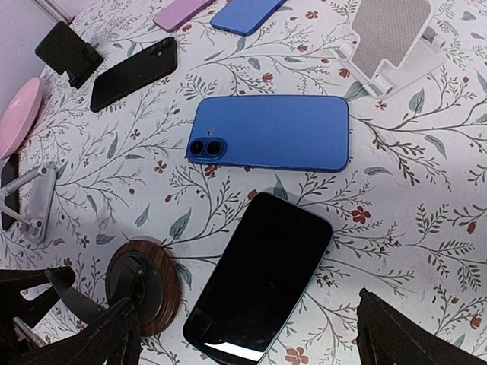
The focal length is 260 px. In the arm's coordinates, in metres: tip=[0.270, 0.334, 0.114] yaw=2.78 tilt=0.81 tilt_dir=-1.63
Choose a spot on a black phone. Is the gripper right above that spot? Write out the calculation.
Black phone: pixel (262, 274)
Spot straight below the gripper: (285, 290)
Error right in the picture ~ -0.017 m
Error up in the picture ~ 0.013 m
Picture right, in the arm's axes = (cos(yaw), sin(yaw)) = (cos(2.78), sin(2.78)) = (-0.935, 0.354)
Picture up, in the arm's axes = (-sin(yaw), cos(yaw)) = (-0.354, -0.935)
Move = error right * picture right + error up * picture up = -0.017 * (-0.935, 0.354) + 0.013 * (-0.354, -0.935) = (0.011, -0.018) m
Target = tip + move = (0.270, 0.334) + (0.011, -0.018) = (0.281, 0.316) m
Distance to move = sqrt(0.011**2 + (-0.018)**2) = 0.021 m
Lined up (within 0.02 m)? 0.021 >= 0.02, so no
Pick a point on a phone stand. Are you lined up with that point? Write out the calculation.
Phone stand: pixel (396, 49)
Spot straight below the gripper: (285, 290)
Error right in the picture ~ 0.111 m
Error up in the picture ~ 0.167 m
Picture right, in the arm's axes = (cos(yaw), sin(yaw)) = (cos(2.78), sin(2.78)) = (-0.935, 0.354)
Picture up, in the arm's axes = (-sin(yaw), cos(yaw)) = (-0.354, -0.935)
Move = error right * picture right + error up * picture up = 0.111 * (-0.935, 0.354) + 0.167 * (-0.354, -0.935) = (-0.163, -0.117) m
Target = tip + move = (0.270, 0.334) + (-0.163, -0.117) = (0.107, 0.217) m
Distance to move = sqrt((-0.163)**2 + (-0.117)**2) = 0.201 m
Lined up (within 0.02 m)? 0.201 >= 0.02, so no
